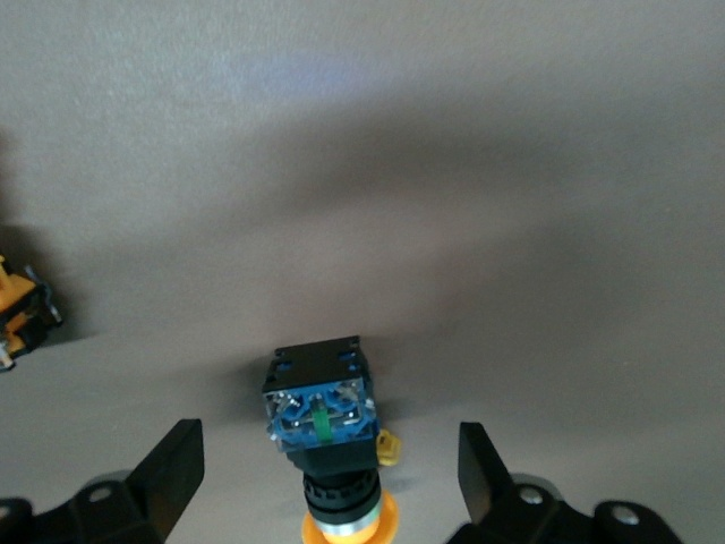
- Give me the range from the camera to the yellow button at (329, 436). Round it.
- 14 cm
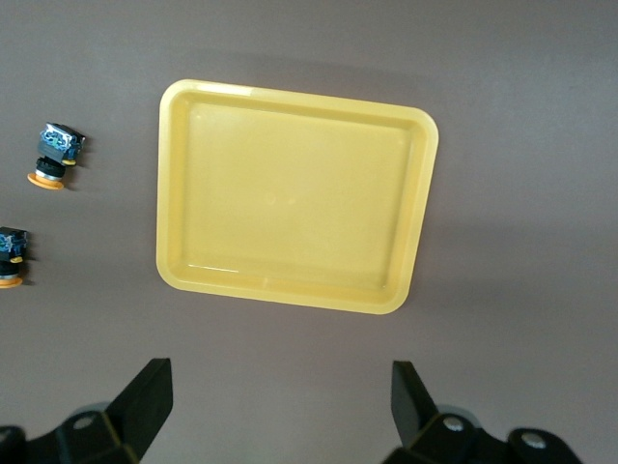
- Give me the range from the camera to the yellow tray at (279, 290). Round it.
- 50 cm
